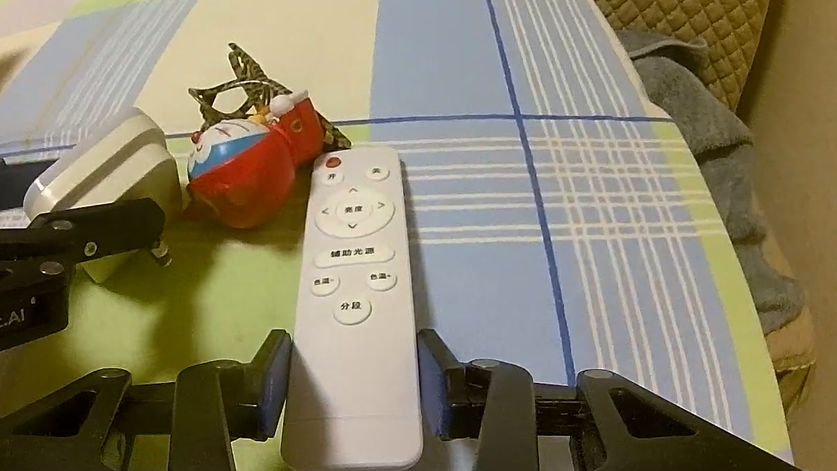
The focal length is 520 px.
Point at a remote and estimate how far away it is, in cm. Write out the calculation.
Position in the image: (358, 293)
Edges: (296, 311), (414, 307)
Size in pixels = sqrt((414 - 296)^2 + (311 - 307)^2) = 118 px
Actual size ≈ 3.4 cm
Distance = focal length * actual size / size in pixels = 520 * 3.4 / 118 = 15.0 cm
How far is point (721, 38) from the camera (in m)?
0.555
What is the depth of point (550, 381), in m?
0.164
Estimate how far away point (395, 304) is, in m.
0.147
